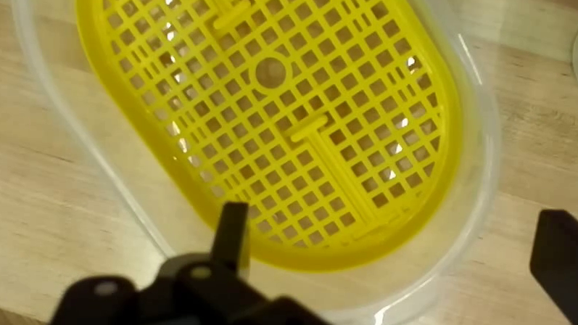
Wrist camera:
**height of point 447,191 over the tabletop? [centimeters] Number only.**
2.9

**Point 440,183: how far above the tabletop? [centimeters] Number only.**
2.2

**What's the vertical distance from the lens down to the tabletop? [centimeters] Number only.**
30.3

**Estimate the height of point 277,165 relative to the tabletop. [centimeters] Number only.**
1.5

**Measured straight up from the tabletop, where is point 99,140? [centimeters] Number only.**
0.0

